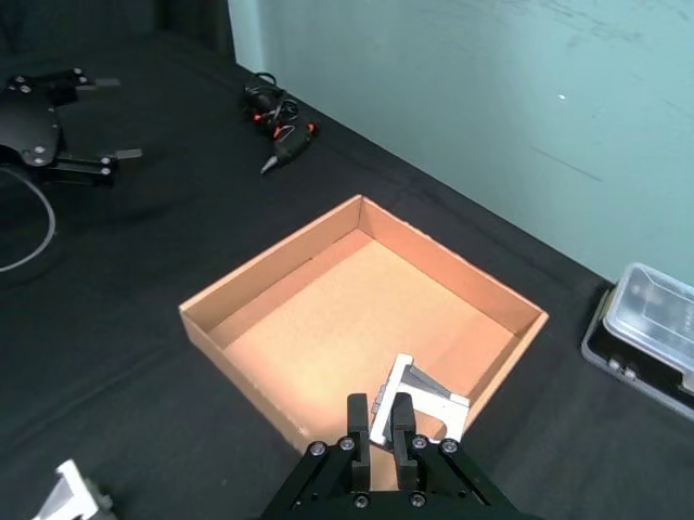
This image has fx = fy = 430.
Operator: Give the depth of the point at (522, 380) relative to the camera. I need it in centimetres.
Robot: 33.9 centimetres
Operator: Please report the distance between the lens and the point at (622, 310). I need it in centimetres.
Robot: 33.2 centimetres
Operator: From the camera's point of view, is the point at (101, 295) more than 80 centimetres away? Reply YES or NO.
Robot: NO
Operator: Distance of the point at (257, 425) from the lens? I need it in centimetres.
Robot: 29.3 centimetres
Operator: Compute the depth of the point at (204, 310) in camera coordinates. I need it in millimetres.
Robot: 322 millimetres
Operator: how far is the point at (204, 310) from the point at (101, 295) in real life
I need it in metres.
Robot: 0.103 metres
